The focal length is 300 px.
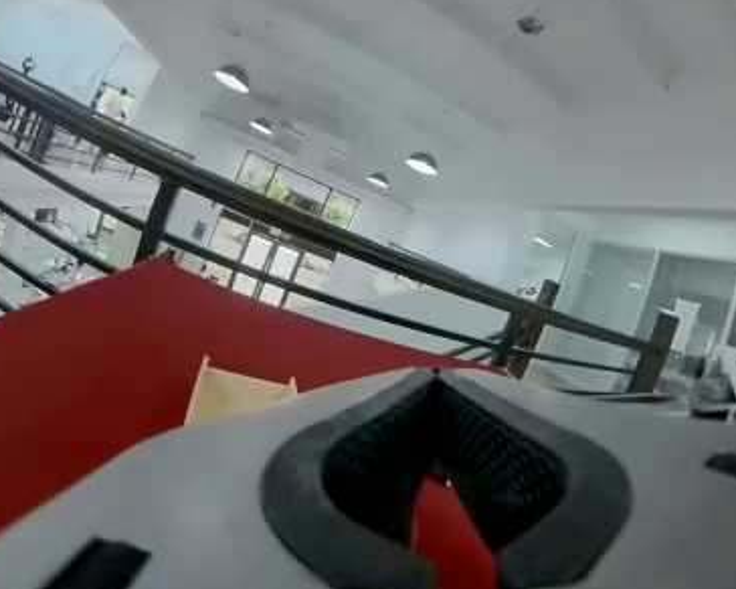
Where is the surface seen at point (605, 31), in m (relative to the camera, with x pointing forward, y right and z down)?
(1.598, 2.205, -2.419)

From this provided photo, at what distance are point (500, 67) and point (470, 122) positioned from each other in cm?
145.8

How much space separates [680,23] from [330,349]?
3.557 metres

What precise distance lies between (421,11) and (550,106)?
2176mm

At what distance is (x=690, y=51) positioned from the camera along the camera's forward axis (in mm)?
1190

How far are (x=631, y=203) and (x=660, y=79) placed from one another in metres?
1.461

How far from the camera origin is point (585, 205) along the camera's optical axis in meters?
2.785

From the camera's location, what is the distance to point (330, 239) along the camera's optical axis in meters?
1.003

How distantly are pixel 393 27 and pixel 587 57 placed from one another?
2.492m

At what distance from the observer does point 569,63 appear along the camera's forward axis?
2242mm

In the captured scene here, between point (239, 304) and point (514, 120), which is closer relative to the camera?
point (239, 304)

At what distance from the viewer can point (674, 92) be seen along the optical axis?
1657mm

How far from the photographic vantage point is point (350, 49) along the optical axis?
12.055ft

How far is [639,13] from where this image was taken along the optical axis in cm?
120.3

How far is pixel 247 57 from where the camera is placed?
463.9 centimetres

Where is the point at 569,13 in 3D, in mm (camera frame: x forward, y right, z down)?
(1644, 1827, -2592)

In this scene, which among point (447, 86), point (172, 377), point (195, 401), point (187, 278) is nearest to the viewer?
point (195, 401)

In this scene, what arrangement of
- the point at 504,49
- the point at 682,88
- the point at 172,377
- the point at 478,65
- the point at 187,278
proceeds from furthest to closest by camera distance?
1. the point at 478,65
2. the point at 504,49
3. the point at 682,88
4. the point at 187,278
5. the point at 172,377

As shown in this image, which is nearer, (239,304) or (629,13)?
(239,304)

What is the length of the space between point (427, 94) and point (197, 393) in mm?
5030

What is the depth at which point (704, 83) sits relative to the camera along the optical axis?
132.2cm

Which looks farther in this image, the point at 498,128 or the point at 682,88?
the point at 498,128

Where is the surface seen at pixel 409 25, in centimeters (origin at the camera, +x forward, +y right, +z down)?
(281.8, 37.7, -331.3)
